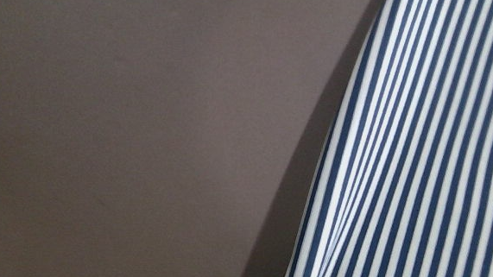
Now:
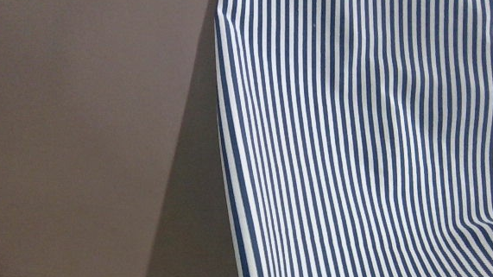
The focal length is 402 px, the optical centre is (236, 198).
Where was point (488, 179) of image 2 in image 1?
out of view
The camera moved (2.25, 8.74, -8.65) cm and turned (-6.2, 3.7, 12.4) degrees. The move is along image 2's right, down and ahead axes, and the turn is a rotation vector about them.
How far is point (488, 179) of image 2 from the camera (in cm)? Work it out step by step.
Same point in image 1: out of view, so can't triangulate
Depth ≈ 31.5 cm
